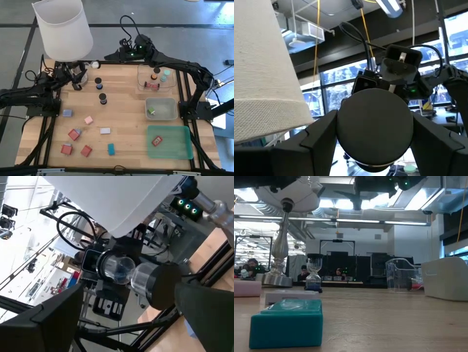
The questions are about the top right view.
estimated depth of the black-capped cylinder at (375, 128) ... 0.1 metres
depth of the spot at (352, 112) ... 0.1 metres
the spot at (351, 114) distance to camera ... 0.1 metres
proximity winner the spot at (312, 86) vs the spot at (375, 104) ... the spot at (375, 104)
the spot at (454, 24) camera depth ... 2.9 metres
point-to-point distance the spot at (352, 112)–the spot at (323, 27) ... 4.1 metres
estimated 3D distance, the spot at (312, 86) to the spot at (454, 24) ... 3.6 metres
